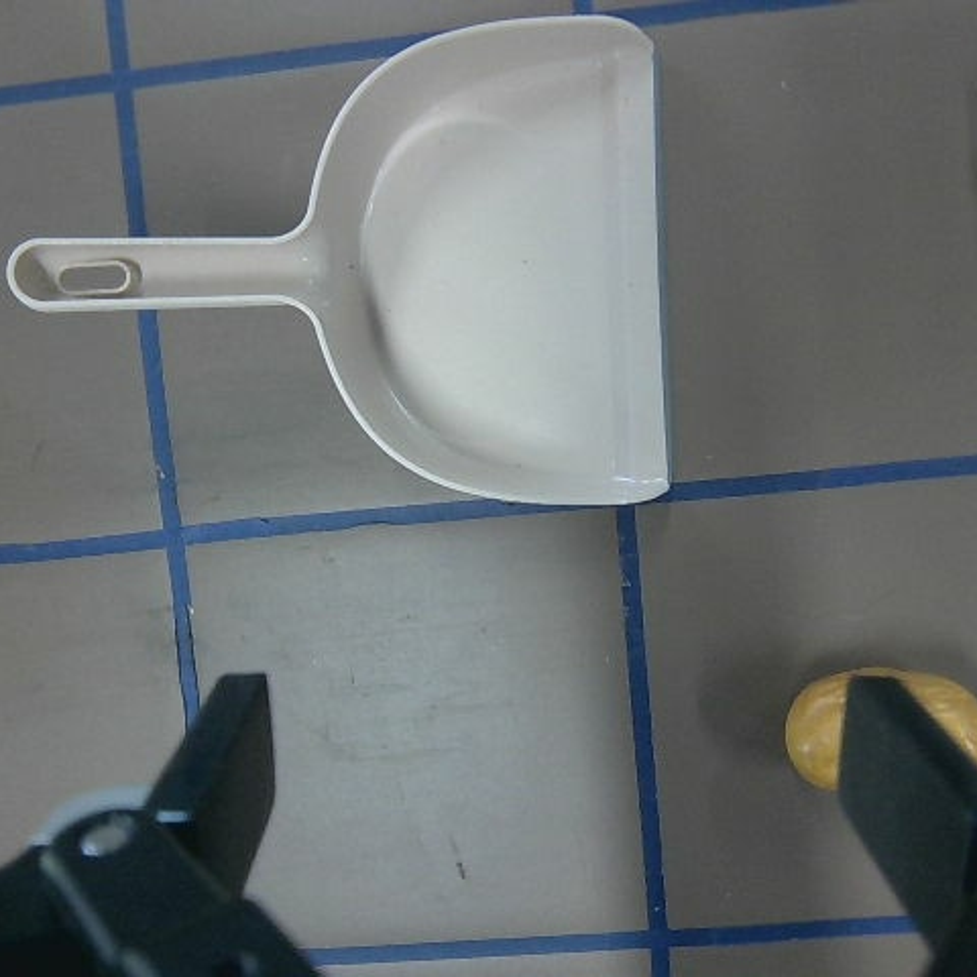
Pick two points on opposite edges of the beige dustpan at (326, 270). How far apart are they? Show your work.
True span ~ 31.7 cm
Endpoints: (9, 283), (658, 258)
Span in the image = sqrt((658 - 9)**2 + (283 - 258)**2) = 649 px
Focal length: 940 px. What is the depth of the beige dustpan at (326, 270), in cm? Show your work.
Depth = focal length * true span / span in the image = 940 * 31.7 / 649 = 45.9 cm
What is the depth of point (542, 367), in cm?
50.0
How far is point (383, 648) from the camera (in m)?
0.501
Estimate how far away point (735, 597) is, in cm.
49.0
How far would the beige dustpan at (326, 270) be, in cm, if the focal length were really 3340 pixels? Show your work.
Depth = focal length * true span / span in the image = 3340 * 31.7 / 649 = 163.1 cm
